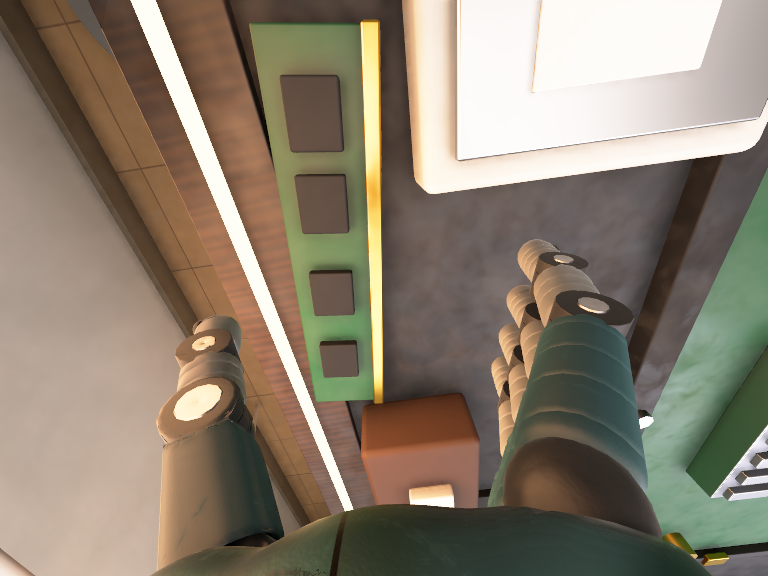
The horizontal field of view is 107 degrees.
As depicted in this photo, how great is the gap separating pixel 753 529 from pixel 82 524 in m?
1.467

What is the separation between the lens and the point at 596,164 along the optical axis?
0.183 metres

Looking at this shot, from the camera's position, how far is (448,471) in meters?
0.317

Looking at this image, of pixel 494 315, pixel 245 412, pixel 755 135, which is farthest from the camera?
pixel 494 315

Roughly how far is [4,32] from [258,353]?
3.586 ft

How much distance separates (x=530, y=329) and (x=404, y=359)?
23.2cm

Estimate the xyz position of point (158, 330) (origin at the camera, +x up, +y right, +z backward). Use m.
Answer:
(-0.149, -0.792, -0.992)

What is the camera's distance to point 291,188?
8.66 inches

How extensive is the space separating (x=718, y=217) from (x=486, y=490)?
471 mm

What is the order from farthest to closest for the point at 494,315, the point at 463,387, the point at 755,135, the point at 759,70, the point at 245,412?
the point at 463,387 > the point at 494,315 > the point at 755,135 > the point at 759,70 > the point at 245,412

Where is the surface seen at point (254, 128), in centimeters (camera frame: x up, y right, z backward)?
(11.4, -9.3, -20.2)

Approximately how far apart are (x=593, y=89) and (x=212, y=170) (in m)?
0.250

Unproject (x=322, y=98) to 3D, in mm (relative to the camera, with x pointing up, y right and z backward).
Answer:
(125, -40, -186)

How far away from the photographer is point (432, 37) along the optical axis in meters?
0.149

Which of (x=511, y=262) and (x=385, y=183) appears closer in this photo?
(x=385, y=183)

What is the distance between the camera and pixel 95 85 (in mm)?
791

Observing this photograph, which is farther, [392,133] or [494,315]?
[494,315]

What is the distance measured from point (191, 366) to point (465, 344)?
10.78 inches

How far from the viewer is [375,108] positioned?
19.2 centimetres

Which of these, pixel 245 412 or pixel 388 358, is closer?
pixel 245 412

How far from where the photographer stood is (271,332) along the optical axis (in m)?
0.280

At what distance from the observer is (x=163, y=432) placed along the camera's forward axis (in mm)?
81

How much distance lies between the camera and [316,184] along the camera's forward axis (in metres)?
0.211
